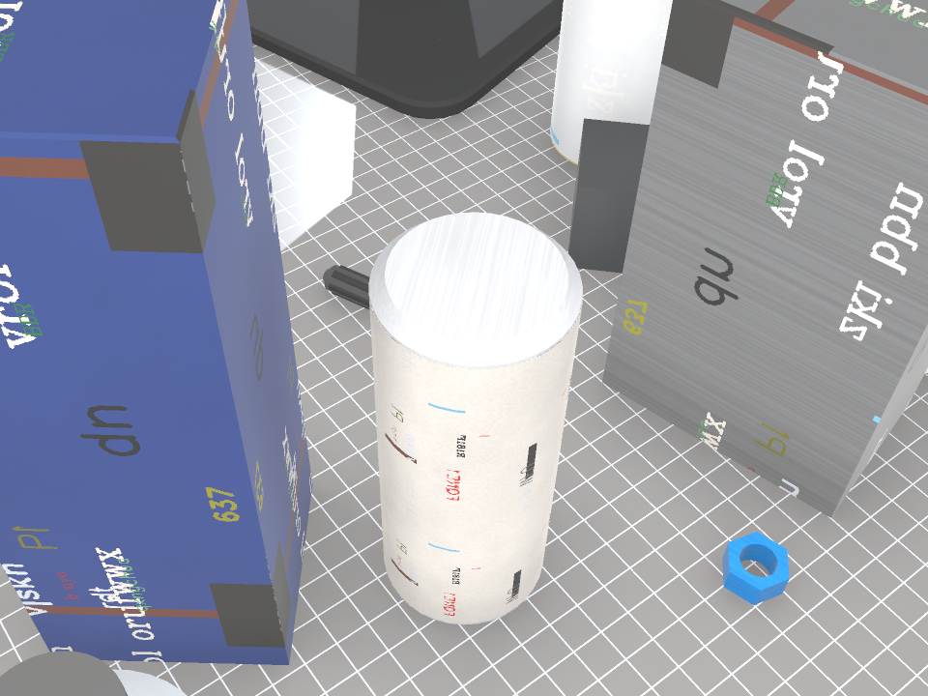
(1) In this picture, how far from the camera is the spot at (x=408, y=513), in cm? Round it. Number only.
Solution: 31
(2) Determine whether the can @ (x=470, y=407) or the nut @ (x=762, y=555) is closer to the camera.
Solution: can
(3) From where this photo was taken, how far away is the spot at (x=901, y=304), in cm? Round it. Number only.
Solution: 31
(4) Give me the range from the camera to the spot at (x=884, y=633). I need it in cm. Round it. Number only.
Solution: 36
